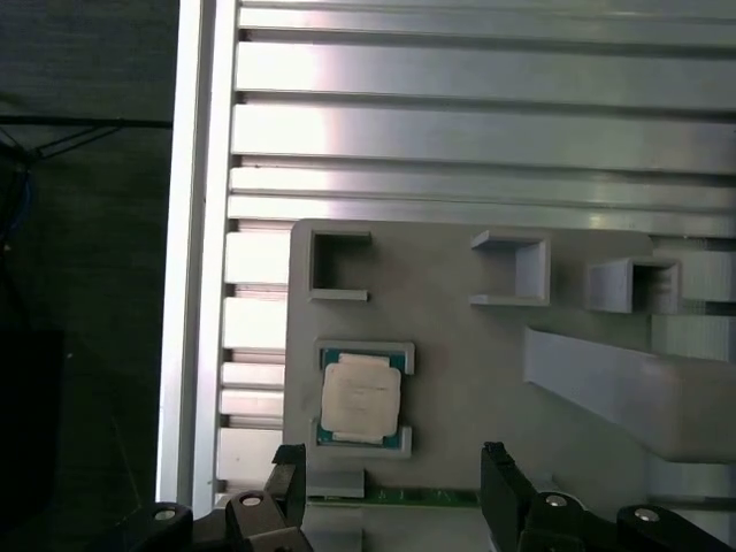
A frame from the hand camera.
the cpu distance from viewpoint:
25 cm
